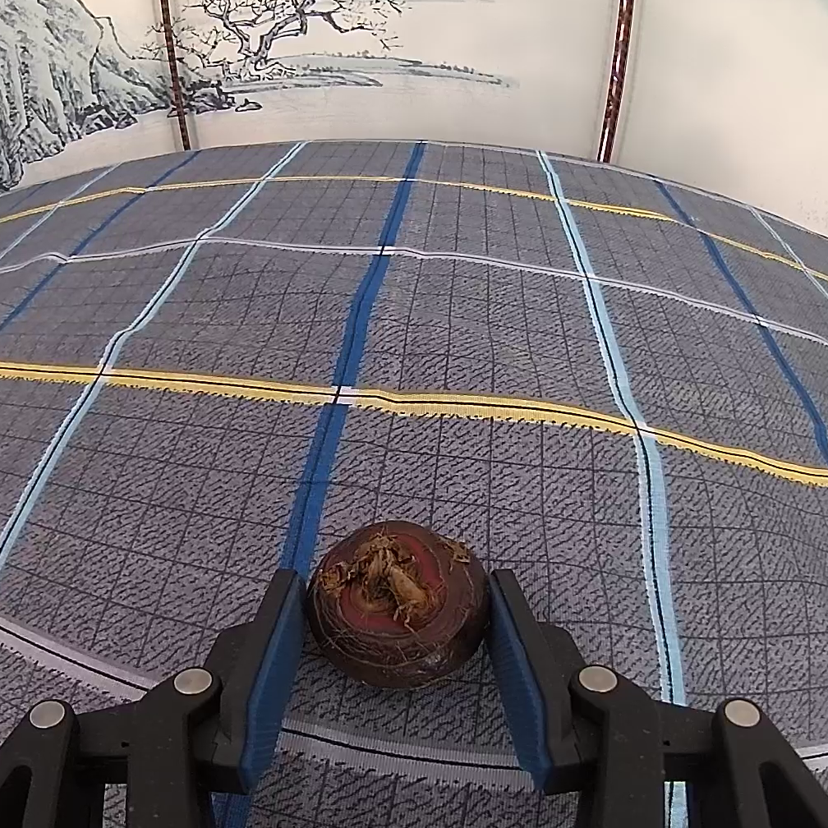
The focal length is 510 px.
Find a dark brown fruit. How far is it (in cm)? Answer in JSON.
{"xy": [397, 596], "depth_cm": 10.2}
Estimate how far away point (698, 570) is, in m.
0.128
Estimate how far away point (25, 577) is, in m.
0.126
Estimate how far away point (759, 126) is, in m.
0.352
